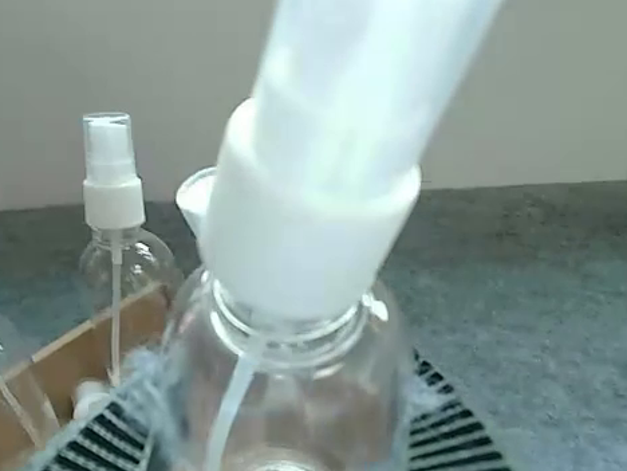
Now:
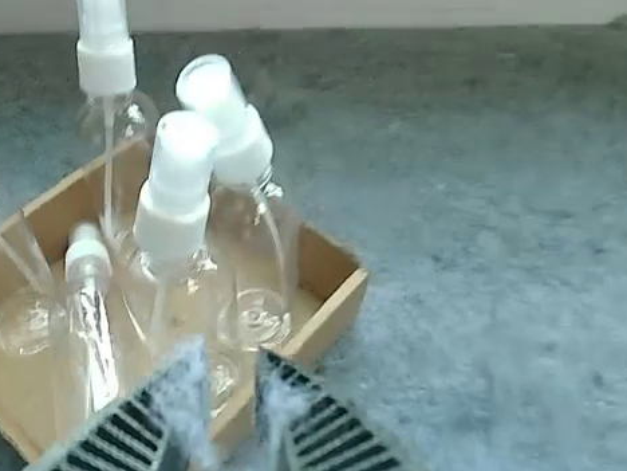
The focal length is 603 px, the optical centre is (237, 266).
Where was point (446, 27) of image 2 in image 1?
[465, 188]
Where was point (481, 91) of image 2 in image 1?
[513, 243]
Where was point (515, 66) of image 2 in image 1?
[543, 219]
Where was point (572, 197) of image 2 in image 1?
out of view
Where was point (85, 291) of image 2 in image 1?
hidden
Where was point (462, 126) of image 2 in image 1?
[499, 276]
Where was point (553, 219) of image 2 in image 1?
[623, 367]
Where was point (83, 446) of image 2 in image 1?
on the gripper
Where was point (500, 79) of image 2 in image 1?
[530, 232]
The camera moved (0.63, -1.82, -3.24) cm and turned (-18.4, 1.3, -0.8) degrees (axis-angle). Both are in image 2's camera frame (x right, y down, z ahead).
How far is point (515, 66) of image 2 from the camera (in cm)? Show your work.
Match in image 1: (543, 219)
Lens distortion: small
Without the rotation = (543, 219) rotated by (18.4, -1.3, 0.8) degrees = (552, 18)
Disparity in y = 18 − 66 = -48 px
Pixels from centre = 18 − 266 = -248 px
Depth = (focal length × move down − pixels from centre × move ahead) / disparity = (603 × (-1.82) − (-248) × (-3.24)) / (-48) = (-1097.46 − 803.52) / (-48) = -1900.98 / (-48) = 39.6 cm
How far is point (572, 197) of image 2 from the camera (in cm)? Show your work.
Match in image 1: out of view, so can't triangulate
Depth by eye ≈ 32.8 cm
